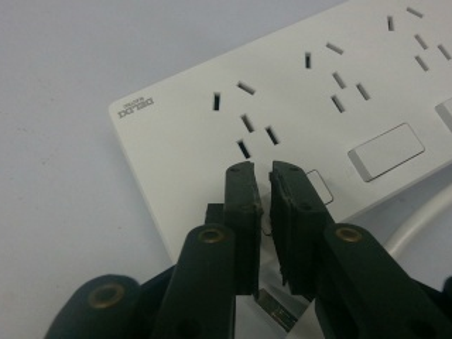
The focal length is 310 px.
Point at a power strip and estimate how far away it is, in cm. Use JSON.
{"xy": [372, 92], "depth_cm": 12.8}
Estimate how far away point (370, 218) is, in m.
0.140
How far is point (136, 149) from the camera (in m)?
0.119
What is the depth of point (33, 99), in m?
0.151
